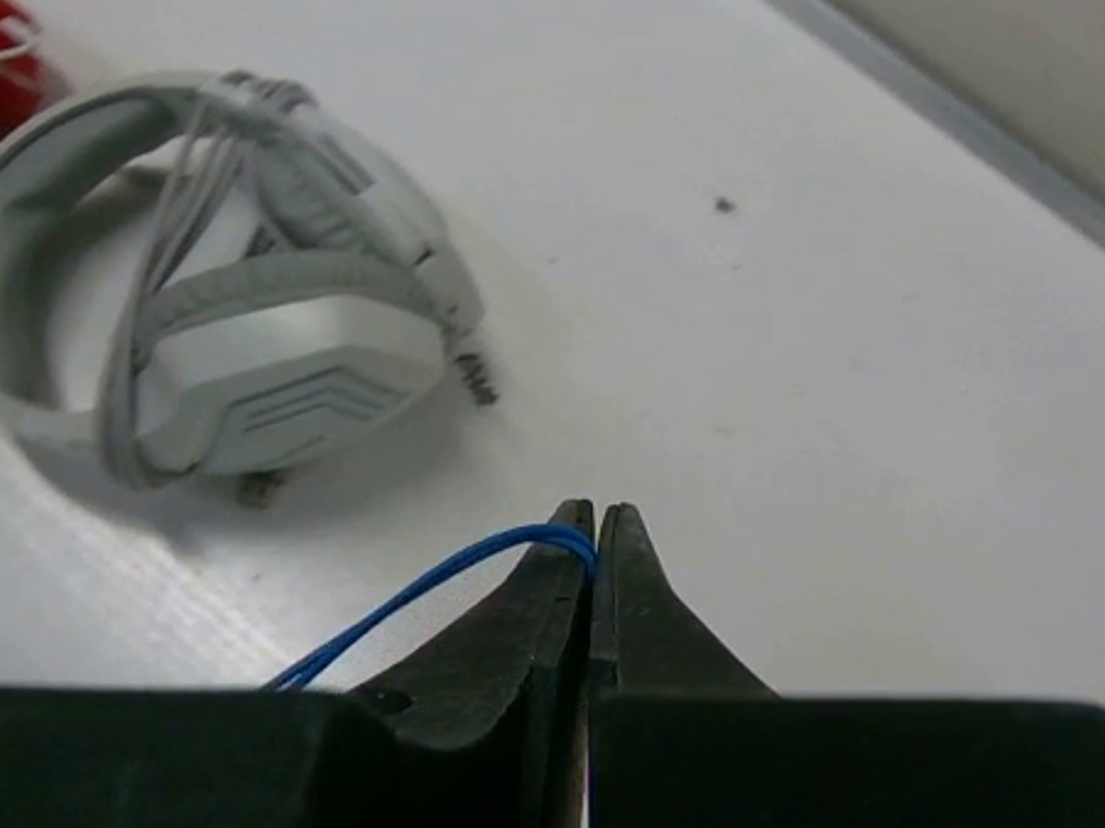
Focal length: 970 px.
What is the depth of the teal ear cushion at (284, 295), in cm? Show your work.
True size ≈ 9.2 cm
Edges: (138, 319), (409, 276)
Size in pixels = sqrt((409 - 138)^2 + (319 - 276)^2) = 274 px
Depth = focal length * true size / size in pixels = 970 * 9.2 / 274 = 32.6 cm
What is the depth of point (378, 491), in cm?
40.9
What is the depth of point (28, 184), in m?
0.39
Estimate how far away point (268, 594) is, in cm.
38.2
